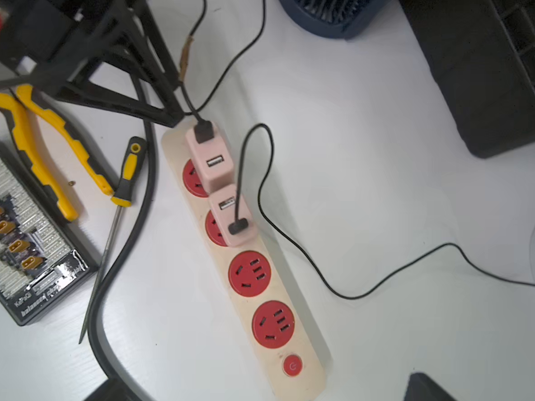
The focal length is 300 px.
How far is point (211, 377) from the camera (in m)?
0.276
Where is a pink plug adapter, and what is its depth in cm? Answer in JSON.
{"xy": [221, 200], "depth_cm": 24.6}
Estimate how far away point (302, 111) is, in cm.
32.7
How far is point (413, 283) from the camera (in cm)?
32.3
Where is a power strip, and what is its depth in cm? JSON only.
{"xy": [257, 292], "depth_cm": 26.4}
